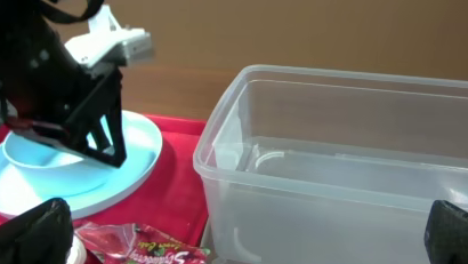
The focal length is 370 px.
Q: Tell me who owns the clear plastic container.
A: Can't tell from the photo.
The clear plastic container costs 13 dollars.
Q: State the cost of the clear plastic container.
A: 13 dollars
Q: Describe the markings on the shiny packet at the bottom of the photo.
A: The packet is red with pale lettering and some small yellow and green printed details.
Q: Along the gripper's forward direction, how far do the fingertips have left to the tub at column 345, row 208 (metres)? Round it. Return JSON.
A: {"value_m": 0.11}
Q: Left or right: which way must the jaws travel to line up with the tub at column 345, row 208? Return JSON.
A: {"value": "right"}
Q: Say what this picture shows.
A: A black robotic gripper or arm is over a light blue plate and bowl on a red surface, beside an empty clear plastic container and a shiny red packet.
